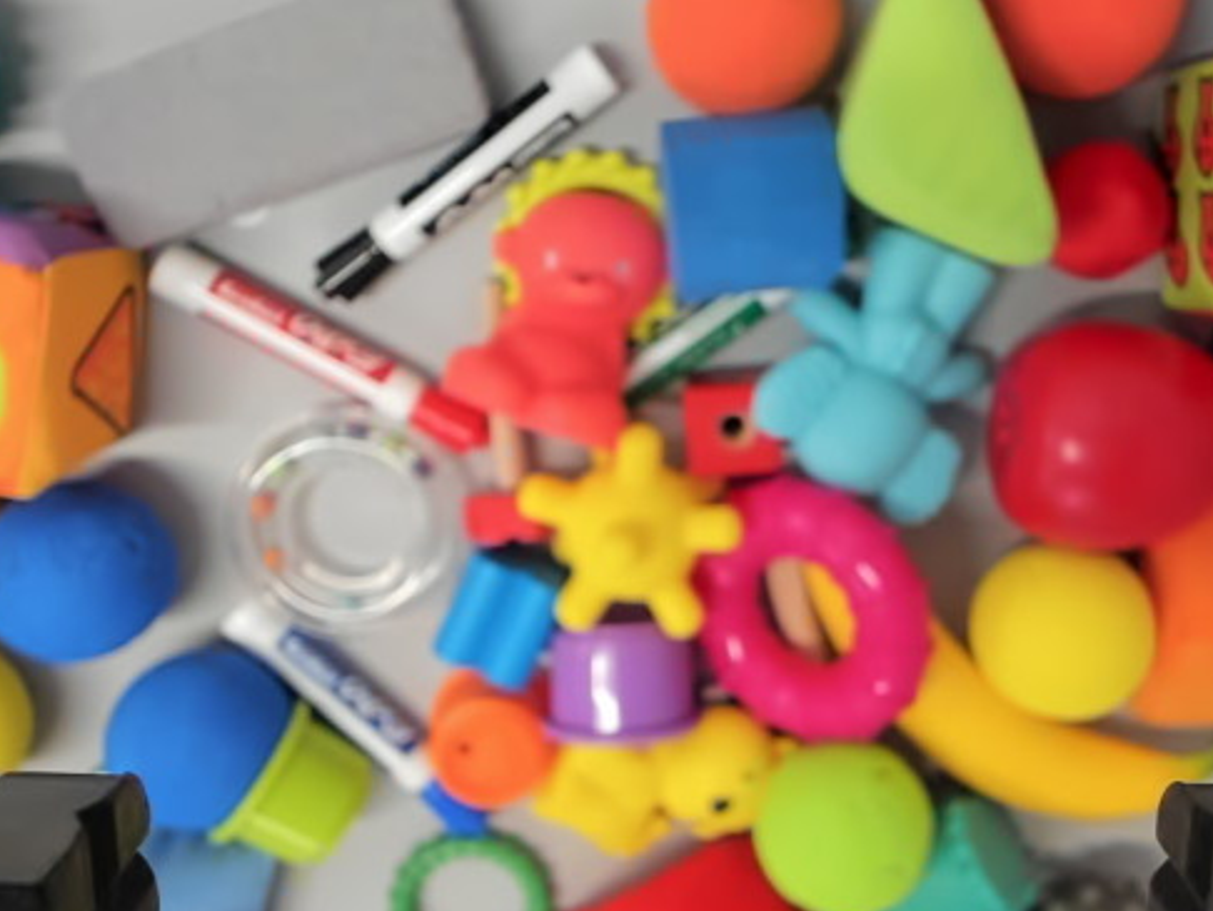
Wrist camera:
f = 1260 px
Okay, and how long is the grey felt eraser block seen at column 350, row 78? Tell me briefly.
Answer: Roughly 129 millimetres.
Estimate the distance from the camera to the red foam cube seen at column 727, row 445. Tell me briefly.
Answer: Approximately 425 millimetres.
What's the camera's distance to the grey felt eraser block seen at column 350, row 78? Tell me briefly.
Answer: Around 394 millimetres.
